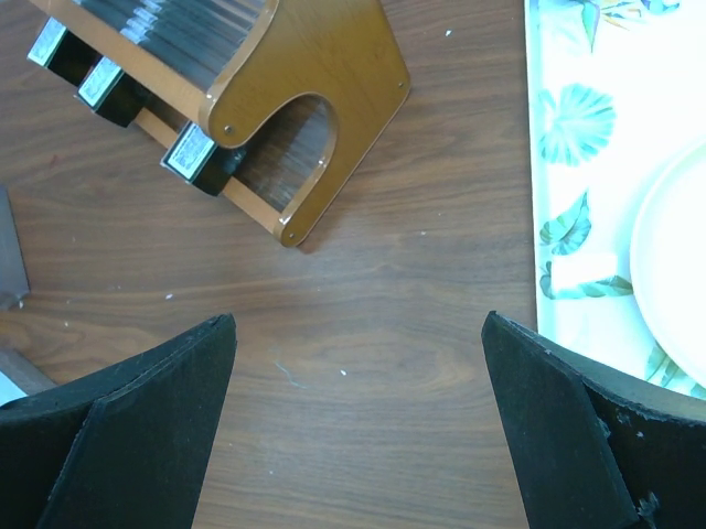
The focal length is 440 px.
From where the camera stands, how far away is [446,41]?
1.322 ft

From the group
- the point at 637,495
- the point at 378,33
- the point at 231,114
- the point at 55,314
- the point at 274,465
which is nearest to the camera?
the point at 637,495

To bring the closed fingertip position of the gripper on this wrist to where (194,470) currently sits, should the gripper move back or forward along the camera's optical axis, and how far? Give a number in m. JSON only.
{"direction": "back", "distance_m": 0.035}

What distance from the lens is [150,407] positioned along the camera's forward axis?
92 millimetres

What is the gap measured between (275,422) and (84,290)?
11.55 inches

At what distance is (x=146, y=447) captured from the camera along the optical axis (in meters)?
0.09

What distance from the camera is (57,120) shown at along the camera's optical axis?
57.7 centimetres

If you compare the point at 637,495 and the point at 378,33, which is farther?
the point at 378,33

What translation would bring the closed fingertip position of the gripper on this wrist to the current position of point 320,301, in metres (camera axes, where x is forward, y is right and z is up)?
(0.248, -0.037, -0.010)

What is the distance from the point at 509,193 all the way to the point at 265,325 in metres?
0.25

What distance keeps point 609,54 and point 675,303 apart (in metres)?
0.20

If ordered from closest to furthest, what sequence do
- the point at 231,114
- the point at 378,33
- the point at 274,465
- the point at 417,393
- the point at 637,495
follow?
the point at 637,495, the point at 231,114, the point at 378,33, the point at 417,393, the point at 274,465

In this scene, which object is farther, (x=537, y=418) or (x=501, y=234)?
(x=501, y=234)

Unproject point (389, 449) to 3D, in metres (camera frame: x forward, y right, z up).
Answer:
(0.352, 0.023, -0.145)

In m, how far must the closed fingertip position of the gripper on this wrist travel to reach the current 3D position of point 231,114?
0.18

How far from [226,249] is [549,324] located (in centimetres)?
31.0

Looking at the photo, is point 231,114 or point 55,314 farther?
point 55,314

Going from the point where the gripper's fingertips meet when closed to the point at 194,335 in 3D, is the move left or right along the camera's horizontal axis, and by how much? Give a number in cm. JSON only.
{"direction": "left", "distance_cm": 4.5}

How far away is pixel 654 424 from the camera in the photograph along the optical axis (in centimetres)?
6.1

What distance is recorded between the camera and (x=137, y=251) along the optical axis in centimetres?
48.5

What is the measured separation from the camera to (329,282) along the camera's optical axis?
39.8cm

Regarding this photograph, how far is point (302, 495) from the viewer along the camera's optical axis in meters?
0.37

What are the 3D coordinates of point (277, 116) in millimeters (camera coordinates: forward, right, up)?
(448, -88, 161)

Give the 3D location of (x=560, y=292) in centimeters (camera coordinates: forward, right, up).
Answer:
(32.6, 15.0, -1.6)

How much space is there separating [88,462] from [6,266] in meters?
0.60

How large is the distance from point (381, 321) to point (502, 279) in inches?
4.19

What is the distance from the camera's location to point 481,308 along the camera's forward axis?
0.35 meters
